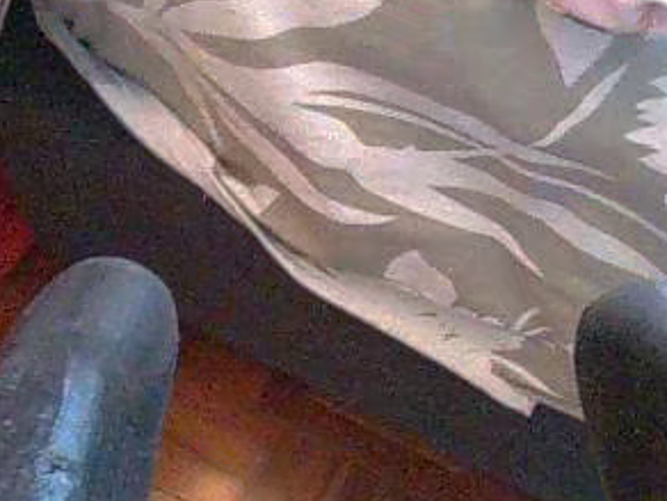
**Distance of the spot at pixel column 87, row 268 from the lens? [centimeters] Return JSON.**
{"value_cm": 9.8}

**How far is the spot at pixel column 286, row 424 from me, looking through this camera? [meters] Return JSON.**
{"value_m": 0.611}

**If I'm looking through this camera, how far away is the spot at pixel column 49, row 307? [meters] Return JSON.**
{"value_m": 0.087}

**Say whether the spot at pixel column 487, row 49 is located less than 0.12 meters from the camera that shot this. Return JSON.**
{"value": false}

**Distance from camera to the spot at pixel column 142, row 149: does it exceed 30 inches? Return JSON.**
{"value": false}

